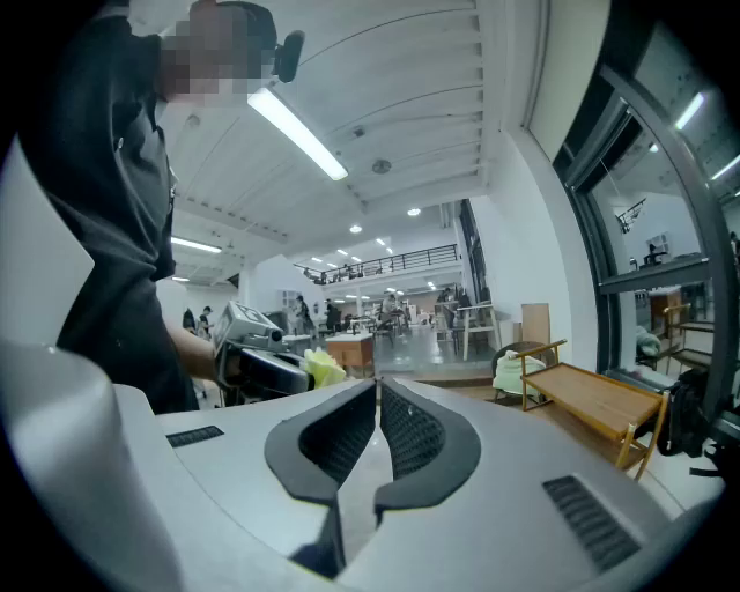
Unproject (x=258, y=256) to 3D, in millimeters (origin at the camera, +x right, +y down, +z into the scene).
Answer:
(-2984, -930, 3770)

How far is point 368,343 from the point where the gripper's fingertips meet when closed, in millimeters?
2465

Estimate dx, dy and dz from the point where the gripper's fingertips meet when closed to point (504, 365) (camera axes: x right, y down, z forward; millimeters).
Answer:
(1008, 524, 1051)

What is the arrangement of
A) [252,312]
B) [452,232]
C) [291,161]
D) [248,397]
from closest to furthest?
[248,397] < [252,312] < [291,161] < [452,232]

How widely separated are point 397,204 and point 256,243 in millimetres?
2990

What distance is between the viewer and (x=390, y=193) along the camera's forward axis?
100.47 inches

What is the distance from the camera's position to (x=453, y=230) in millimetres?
3898

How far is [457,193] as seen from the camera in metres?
2.23

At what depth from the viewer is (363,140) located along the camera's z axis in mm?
1509

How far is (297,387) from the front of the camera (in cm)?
15.4

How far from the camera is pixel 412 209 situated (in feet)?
8.37

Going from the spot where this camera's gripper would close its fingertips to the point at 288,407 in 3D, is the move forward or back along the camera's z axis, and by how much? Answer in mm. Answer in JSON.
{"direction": "back", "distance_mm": 44}

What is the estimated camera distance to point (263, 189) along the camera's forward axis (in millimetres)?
1913

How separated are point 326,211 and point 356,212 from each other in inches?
20.11

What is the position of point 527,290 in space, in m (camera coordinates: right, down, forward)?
(1.584, -0.030, 1.529)

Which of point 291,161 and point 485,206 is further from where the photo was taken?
point 485,206

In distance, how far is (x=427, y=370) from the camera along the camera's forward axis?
7.679 feet

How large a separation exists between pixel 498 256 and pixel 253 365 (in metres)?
2.96

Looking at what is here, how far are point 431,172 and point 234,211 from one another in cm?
307.7

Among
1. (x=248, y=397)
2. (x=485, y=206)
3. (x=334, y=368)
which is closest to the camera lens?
(x=334, y=368)

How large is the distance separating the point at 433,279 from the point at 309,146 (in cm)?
366.6

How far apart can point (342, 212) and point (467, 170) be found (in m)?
2.07

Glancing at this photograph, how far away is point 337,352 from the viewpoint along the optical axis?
2378mm

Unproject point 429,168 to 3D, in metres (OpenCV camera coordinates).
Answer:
(0.682, -1.699, 2.017)

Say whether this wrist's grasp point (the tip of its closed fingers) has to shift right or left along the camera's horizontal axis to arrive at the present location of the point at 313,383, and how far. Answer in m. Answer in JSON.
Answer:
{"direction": "left", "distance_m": 0.057}

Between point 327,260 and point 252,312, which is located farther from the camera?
point 327,260

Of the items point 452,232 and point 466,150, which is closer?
point 466,150
